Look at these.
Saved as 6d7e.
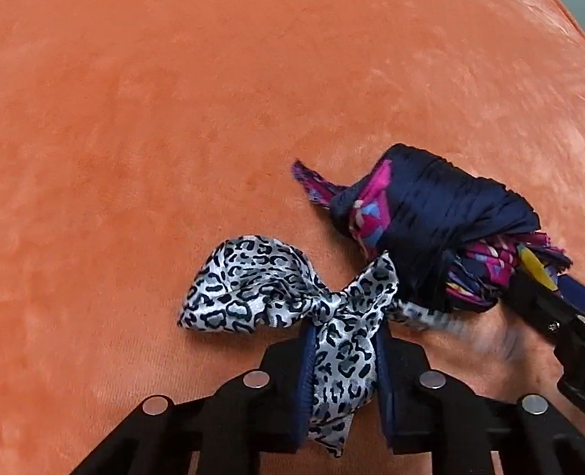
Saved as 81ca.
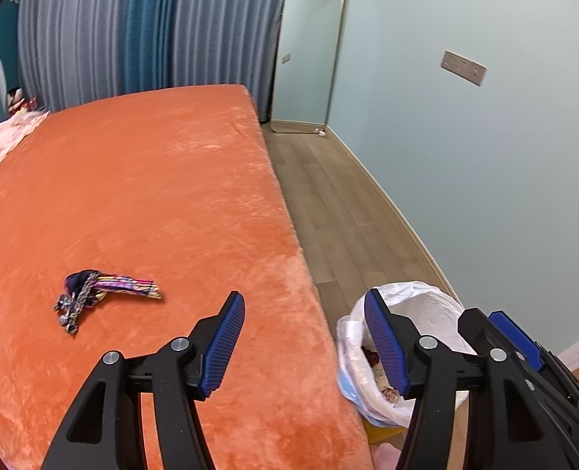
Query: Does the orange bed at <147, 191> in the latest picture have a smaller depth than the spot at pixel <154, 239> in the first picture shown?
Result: no
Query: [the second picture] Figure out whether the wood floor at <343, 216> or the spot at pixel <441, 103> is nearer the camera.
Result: the spot at pixel <441, 103>
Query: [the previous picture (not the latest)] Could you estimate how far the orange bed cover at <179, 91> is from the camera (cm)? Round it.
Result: 16 cm
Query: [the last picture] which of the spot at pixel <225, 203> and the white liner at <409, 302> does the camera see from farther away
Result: the spot at pixel <225, 203>
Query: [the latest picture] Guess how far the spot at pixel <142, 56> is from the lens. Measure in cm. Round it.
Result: 128 cm
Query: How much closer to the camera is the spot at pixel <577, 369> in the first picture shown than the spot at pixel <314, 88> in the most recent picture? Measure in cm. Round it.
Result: 180 cm
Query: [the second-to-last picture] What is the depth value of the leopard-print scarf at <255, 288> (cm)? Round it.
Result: 11 cm
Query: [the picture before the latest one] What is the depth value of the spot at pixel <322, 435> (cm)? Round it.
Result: 10 cm
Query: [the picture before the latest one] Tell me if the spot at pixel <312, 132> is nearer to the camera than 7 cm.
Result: no
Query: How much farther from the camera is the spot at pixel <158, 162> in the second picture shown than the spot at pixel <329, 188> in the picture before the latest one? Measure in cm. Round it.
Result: 49 cm
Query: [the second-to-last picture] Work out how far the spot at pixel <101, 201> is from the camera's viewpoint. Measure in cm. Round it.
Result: 13 cm
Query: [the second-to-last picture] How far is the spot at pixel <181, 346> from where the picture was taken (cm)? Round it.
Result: 12 cm
